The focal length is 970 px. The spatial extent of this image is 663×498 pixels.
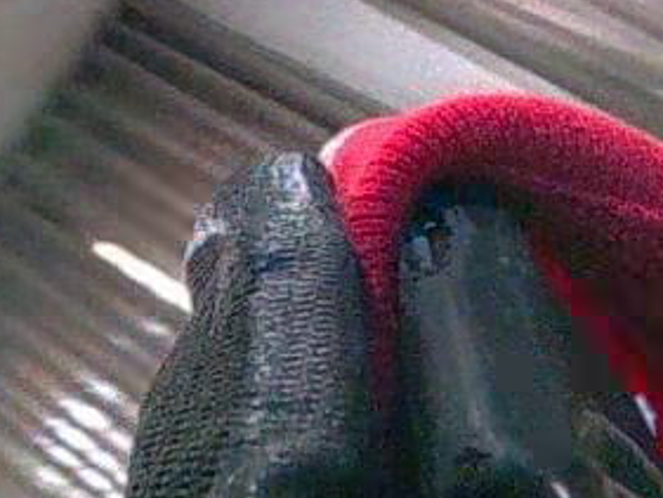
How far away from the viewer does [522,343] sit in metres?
0.068

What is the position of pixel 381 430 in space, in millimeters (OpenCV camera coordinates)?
(3, 11, 63)

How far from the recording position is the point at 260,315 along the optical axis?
66 millimetres

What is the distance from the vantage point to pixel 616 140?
0.281ft

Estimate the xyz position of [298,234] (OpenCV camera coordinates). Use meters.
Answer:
(-0.002, -0.001, 0.071)

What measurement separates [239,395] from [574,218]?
0.039m

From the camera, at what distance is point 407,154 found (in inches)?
3.10

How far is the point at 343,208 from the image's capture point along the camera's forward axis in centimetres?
7.6

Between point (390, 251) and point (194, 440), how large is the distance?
22 millimetres

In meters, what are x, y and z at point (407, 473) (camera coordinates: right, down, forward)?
(0.005, 0.015, 0.070)

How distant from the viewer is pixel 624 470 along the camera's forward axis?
0.064 meters

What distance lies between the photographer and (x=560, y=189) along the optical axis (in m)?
0.085

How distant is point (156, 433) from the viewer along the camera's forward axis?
0.212 feet

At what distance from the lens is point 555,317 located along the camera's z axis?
0.071 metres
